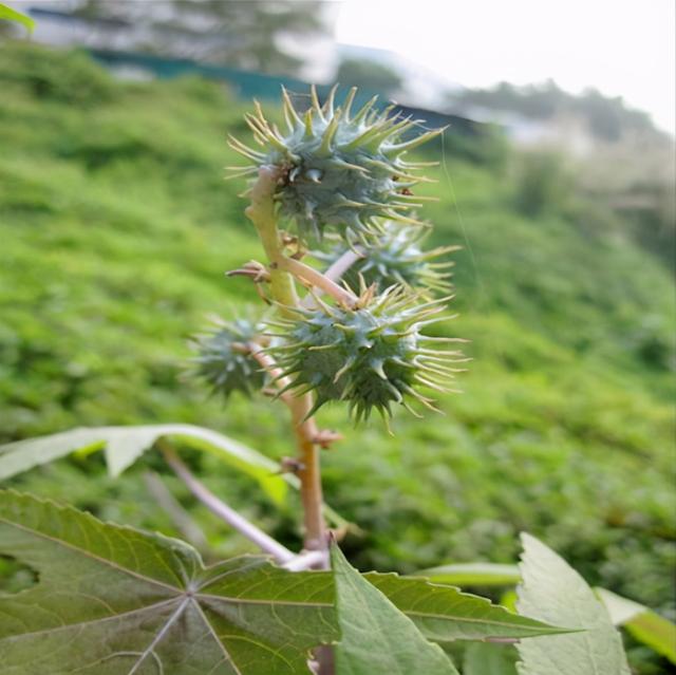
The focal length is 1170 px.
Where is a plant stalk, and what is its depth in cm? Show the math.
Pixel: (305, 400)
Endpoints: (261, 169), (324, 565)
Apparent size = √((324 − 261)² + (565 − 169)²) = 401 px
True size ≈ 6.7 cm
Distance = focal length × true size / apparent size = 1170 × 6.7 / 401 = 19.5 cm
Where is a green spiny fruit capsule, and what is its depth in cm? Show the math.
Pixel: (338, 166)
Endpoints: (230, 138), (425, 179)
Apparent size = √((425 − 230)² + (179 − 138)²) = 199 px
True size ≈ 2.9 cm
Distance = focal length × true size / apparent size = 1170 × 2.9 / 199 = 17.1 cm
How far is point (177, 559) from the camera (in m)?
0.182
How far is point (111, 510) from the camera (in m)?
0.286
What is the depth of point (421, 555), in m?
0.282
